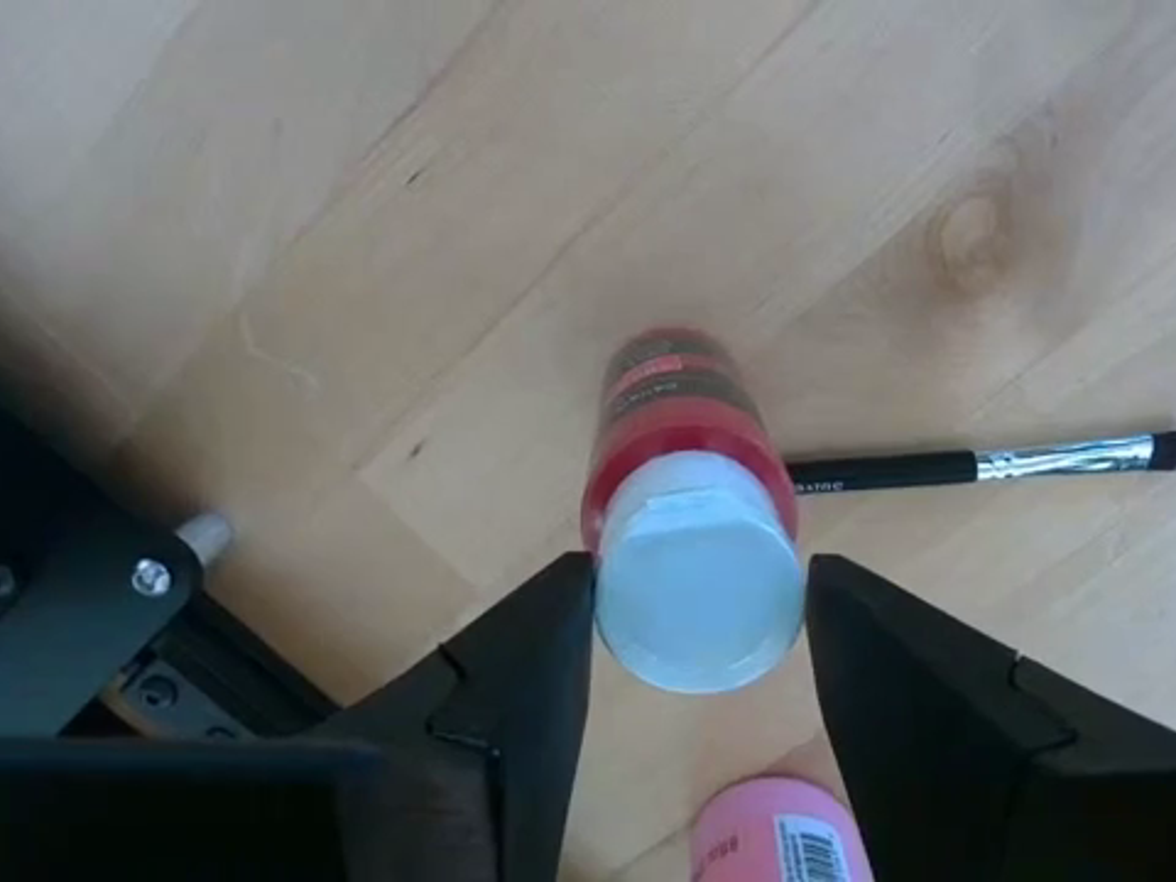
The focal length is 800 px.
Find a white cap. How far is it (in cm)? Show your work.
Position in the image: (701, 572)
Endpoints: (699, 452), (699, 692)
Apparent size = 692 - 452 = 240 px
Physical size ≈ 3.1 cm
Distance from the camera = focal length × physical size / apparent size = 800 × 3.1 / 240 = 10.3 cm
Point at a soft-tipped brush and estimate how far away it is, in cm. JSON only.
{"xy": [1164, 452], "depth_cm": 18.5}
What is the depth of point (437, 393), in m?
0.197
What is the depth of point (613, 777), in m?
0.231
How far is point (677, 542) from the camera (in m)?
0.094
